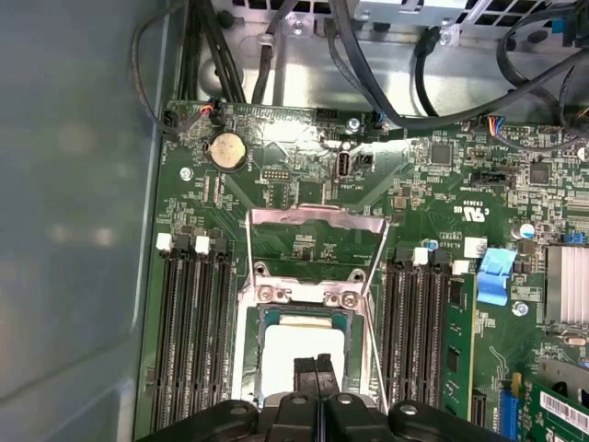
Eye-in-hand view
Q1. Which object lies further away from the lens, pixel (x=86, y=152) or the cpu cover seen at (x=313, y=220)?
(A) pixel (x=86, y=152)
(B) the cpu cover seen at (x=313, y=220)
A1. (B)

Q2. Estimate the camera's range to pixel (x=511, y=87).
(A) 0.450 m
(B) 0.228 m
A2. (B)

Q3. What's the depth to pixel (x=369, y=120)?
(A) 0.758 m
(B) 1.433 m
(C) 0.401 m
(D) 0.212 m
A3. (D)

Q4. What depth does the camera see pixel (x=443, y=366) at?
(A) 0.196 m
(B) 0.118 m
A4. (A)

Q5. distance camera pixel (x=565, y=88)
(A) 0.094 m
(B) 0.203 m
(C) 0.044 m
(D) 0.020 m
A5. (B)

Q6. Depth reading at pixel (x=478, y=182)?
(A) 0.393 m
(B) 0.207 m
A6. (B)

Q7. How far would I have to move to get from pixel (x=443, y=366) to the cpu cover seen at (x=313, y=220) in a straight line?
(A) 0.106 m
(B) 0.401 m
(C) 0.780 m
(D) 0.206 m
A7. (A)

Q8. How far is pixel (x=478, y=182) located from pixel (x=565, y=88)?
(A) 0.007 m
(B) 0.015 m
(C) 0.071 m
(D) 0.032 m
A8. (C)

